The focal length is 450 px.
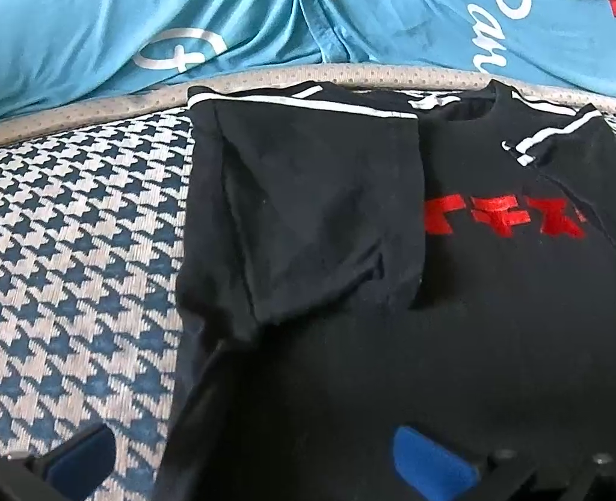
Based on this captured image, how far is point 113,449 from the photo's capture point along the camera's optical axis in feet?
0.373

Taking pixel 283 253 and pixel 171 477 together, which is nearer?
pixel 171 477

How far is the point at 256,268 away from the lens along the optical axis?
0.209 meters

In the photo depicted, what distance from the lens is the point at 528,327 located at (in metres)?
0.203

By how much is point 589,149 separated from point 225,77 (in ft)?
0.978

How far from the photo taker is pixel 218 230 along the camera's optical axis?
8.64 inches

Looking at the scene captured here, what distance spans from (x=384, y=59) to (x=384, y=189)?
18.5 cm

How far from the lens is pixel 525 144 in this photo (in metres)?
0.293

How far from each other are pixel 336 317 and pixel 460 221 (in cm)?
9.7

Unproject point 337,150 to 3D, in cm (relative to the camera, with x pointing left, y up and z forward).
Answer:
(-1.8, 5.9, 26.1)

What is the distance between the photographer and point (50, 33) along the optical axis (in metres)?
0.311

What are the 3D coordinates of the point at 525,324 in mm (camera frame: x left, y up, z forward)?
(-110, -33, 204)

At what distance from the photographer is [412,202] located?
0.238 meters

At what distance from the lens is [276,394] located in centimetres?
17.4

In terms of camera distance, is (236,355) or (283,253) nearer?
(236,355)

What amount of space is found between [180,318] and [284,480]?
0.276 feet

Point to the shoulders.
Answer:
(556, 121)

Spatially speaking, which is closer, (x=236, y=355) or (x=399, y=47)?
(x=236, y=355)
